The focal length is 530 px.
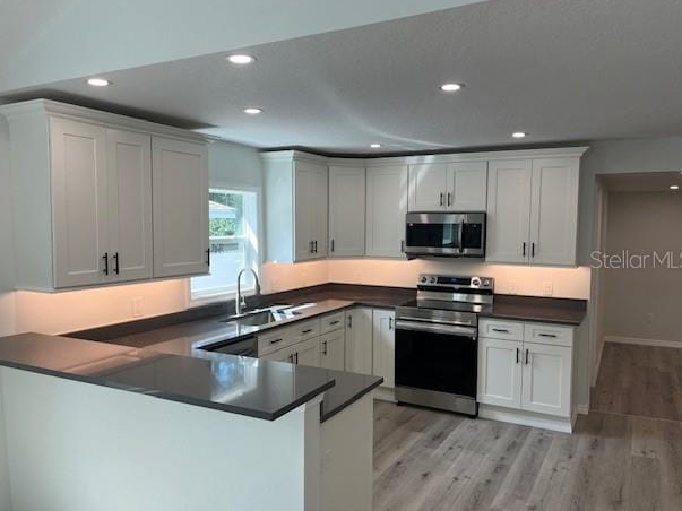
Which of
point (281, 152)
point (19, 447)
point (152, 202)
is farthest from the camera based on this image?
point (281, 152)

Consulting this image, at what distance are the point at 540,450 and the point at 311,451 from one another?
8.65 ft

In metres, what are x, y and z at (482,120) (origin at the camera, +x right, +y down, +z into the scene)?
(0.92, -0.88, 3.44)

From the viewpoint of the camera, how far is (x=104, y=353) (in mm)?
2577

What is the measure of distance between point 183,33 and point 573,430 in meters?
4.08

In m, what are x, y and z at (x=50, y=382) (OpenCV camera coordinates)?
(-1.45, 0.63, 2.60)

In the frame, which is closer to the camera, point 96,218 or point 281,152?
point 96,218

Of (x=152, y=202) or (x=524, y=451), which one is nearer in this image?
(x=152, y=202)

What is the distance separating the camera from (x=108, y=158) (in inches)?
117

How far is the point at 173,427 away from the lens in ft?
7.33

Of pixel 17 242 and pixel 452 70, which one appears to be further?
pixel 17 242

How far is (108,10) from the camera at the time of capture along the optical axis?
233 cm

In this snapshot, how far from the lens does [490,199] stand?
4.73 meters

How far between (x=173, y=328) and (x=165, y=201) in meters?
0.96

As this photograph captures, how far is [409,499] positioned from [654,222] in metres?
6.14

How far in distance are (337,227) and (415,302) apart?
106 centimetres

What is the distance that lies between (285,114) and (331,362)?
2.38 metres

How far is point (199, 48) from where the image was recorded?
6.87 ft

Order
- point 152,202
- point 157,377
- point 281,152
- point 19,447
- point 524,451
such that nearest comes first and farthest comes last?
point 157,377 < point 19,447 < point 152,202 < point 524,451 < point 281,152

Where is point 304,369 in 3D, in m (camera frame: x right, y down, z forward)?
(-0.16, 0.49, 2.27)

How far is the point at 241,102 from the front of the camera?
9.60ft

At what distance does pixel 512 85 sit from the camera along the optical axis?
256cm

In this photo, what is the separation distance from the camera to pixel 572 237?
4.40 metres
